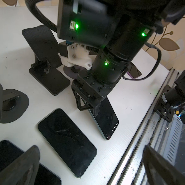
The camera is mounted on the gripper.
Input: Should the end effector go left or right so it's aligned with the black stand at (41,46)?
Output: I'd say left.
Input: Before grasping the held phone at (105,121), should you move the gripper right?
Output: Yes
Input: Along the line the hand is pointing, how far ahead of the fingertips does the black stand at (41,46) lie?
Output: About 20.0 cm along the axis.
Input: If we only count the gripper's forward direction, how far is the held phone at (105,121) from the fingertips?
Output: 15.0 cm.
